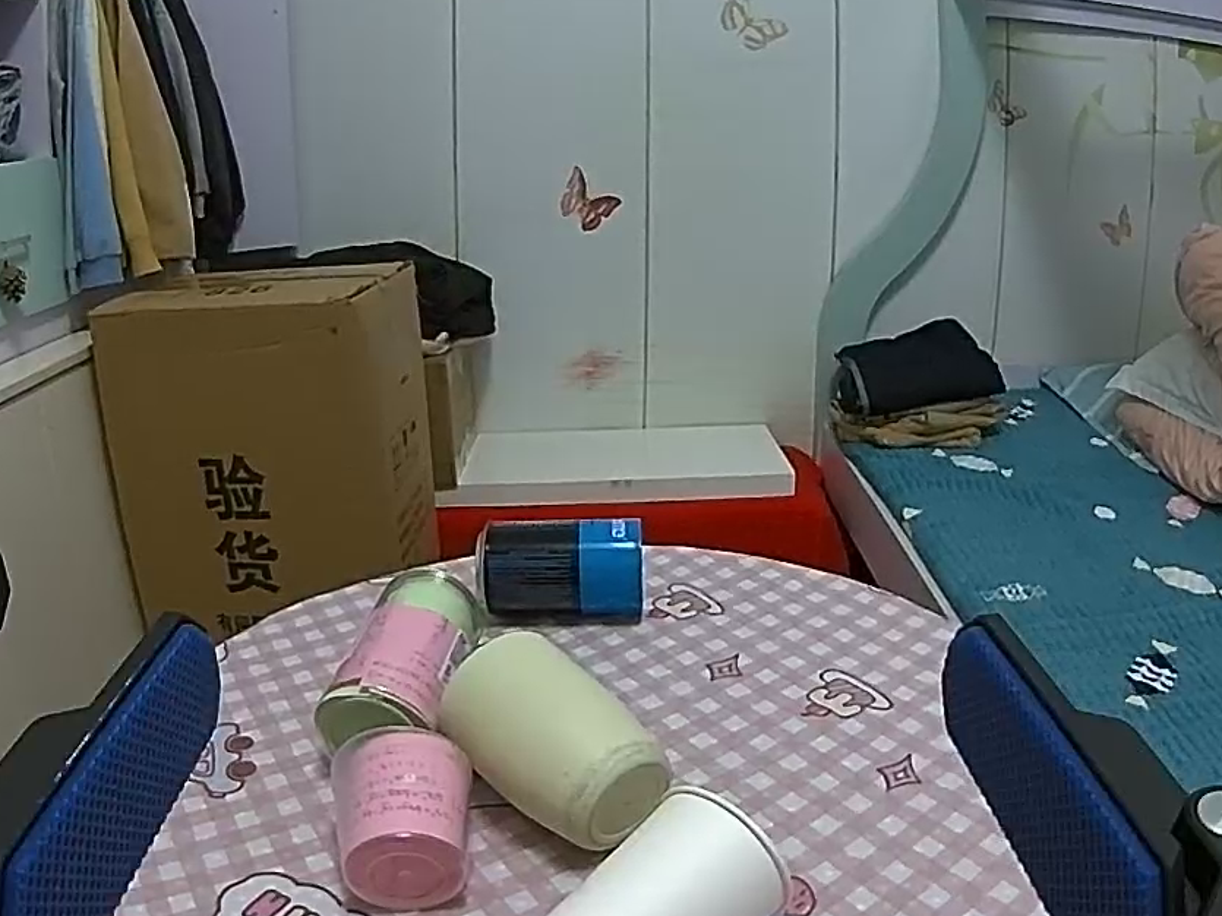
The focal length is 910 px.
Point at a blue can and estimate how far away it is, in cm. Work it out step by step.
Location: (559, 568)
Edge pixels: (477, 574), (644, 570)
Apparent span = √((644 - 477)² + (574 - 570)²) = 167 px
True span ≈ 11.0 cm
Distance = focal length × true span / apparent span = 910 × 11.0 / 167 = 59.9 cm
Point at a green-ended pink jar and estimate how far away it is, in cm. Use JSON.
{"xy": [400, 656], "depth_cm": 45.6}
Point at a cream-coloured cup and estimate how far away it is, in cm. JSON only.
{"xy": [555, 735], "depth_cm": 38.7}
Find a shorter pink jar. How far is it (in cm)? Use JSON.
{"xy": [404, 814], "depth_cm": 34.7}
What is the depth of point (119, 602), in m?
1.259
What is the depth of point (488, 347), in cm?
191.0
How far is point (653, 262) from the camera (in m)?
1.861
